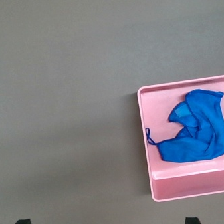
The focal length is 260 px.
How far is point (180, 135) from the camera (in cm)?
61.8
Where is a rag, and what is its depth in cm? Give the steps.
Position in the image: (197, 127)
Edges: (184, 100), (189, 162)
Span in pixels = sqrt((189 - 184)^2 + (162 - 100)^2) = 62 px
Actual span ≈ 15.0 cm
Depth = focal length * actual span / span in pixels = 260 * 15.0 / 62 = 62.9 cm
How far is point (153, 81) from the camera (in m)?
0.604
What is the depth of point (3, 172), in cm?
64.4
